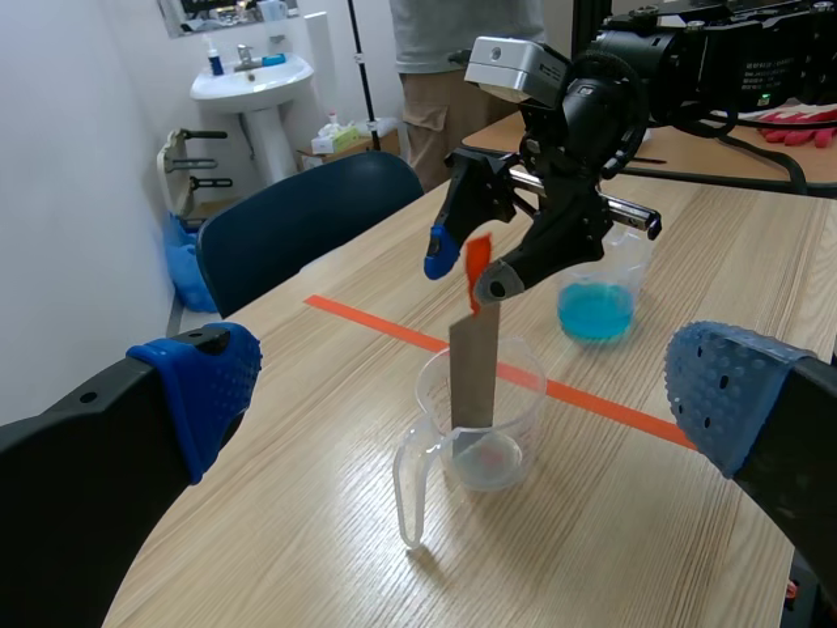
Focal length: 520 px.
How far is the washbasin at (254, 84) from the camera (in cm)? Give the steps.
True size ≈ 53.9 cm
Edges: (191, 96), (311, 75)
Apparent size = √((311 - 191)² + (96 - 75)²) = 122 px
Depth = focal length × true size / apparent size = 520 × 53.9 / 122 = 229.7 cm
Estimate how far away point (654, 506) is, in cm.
36.4
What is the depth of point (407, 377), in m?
0.512
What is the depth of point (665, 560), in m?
0.332
